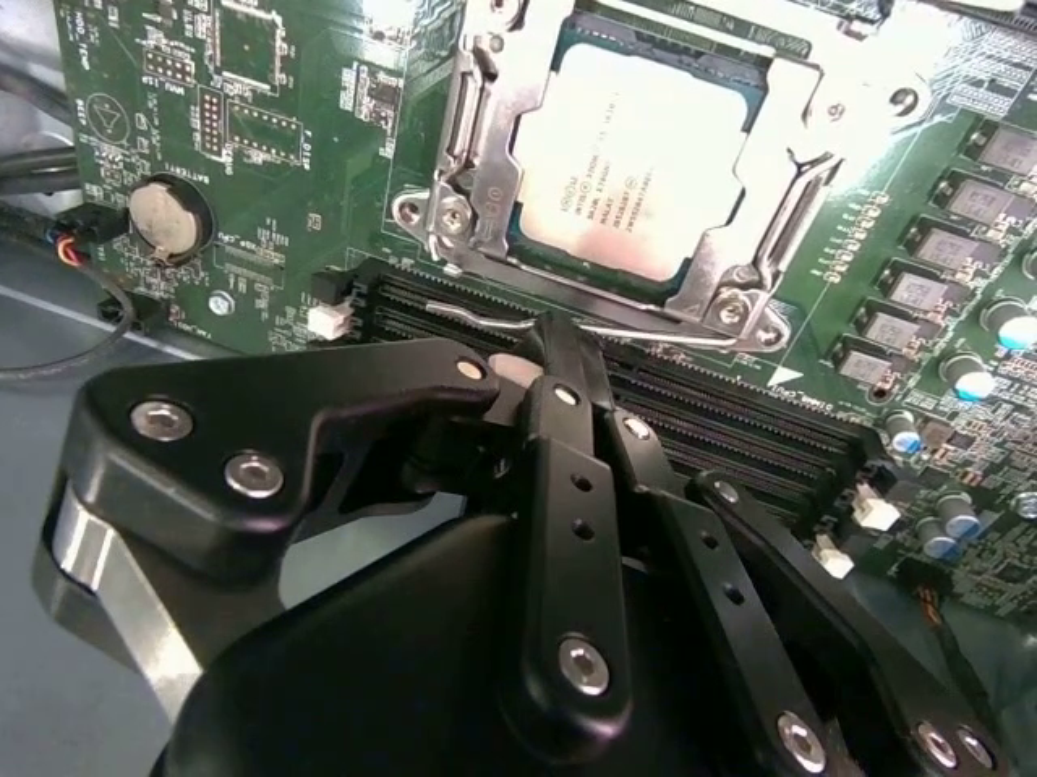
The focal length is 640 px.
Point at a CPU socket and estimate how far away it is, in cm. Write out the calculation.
Position in the image: (635, 182)
Edges: (454, 72), (819, 208)
Size in pixels = √((819 - 454)² + (208 - 72)²) = 390 px
Real size ≈ 8.4 cm
Distance from the camera = focal length · real size / size in pixels = 640 · 8.4 / 390 = 13.8 cm
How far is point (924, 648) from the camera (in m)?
0.18
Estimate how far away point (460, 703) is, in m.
0.06
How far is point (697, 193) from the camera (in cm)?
13.8
